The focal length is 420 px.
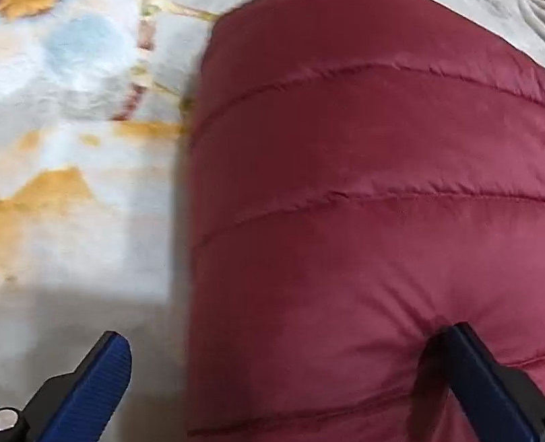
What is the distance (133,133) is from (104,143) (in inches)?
0.68

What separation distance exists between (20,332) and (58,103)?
132 millimetres

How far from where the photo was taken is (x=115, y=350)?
104 mm

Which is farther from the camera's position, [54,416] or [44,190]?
[44,190]

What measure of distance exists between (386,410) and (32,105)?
8.97 inches

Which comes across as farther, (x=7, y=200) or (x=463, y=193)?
(x=7, y=200)

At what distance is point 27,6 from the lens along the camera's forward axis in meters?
0.24

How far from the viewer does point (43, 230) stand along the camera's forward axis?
0.17m

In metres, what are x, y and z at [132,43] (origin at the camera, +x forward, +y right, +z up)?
(0.254, -0.097, 0.121)

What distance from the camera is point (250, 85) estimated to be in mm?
158

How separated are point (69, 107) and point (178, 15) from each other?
125 mm

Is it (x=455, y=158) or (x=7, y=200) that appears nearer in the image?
(x=455, y=158)

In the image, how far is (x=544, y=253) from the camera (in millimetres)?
126

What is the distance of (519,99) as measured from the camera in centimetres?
14.9

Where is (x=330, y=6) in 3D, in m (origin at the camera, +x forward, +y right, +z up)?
(0.160, 0.025, 0.092)

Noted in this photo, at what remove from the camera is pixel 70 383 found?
8.2cm

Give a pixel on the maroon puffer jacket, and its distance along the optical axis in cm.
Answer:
(386, 262), 11.4 cm

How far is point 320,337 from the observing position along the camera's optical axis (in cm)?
10.7
